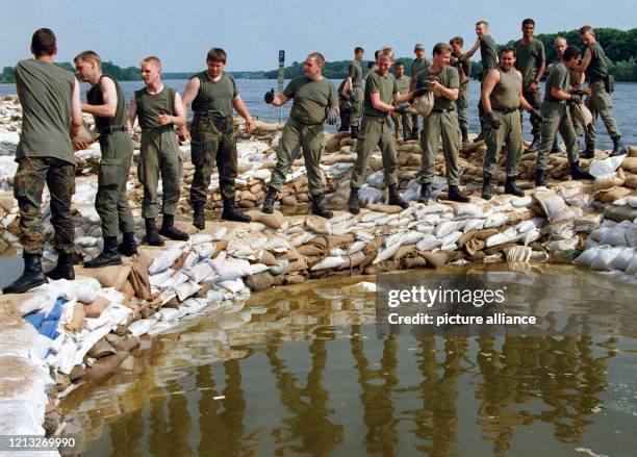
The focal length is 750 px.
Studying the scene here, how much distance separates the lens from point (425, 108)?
28.7ft

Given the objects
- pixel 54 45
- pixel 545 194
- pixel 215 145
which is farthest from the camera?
pixel 545 194

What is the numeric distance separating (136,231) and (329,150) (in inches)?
203

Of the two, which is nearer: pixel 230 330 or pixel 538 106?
pixel 230 330

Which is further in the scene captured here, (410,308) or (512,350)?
(410,308)

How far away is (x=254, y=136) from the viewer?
1570 centimetres

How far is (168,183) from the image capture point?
7.34 metres

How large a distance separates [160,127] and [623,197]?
5554 mm

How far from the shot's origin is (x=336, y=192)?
11125 mm

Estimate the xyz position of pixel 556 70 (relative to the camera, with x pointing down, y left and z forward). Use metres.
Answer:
(-1.92, -2.88, 9.14)

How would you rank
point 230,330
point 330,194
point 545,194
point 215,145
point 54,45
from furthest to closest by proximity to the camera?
point 330,194
point 545,194
point 215,145
point 230,330
point 54,45

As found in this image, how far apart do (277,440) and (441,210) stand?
522 centimetres

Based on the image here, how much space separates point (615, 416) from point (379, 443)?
59.3 inches

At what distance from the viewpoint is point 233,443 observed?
4.35 meters

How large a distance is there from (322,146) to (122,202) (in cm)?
260

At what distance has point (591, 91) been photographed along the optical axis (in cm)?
1000

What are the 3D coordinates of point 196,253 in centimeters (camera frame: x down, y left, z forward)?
(25, 122, 750)

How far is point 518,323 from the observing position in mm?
6570

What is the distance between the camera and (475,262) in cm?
885

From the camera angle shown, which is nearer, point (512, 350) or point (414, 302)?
point (512, 350)

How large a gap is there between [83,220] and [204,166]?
2305 millimetres

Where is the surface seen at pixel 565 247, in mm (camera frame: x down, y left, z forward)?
(220, -2902, 8859)

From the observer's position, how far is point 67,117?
561cm
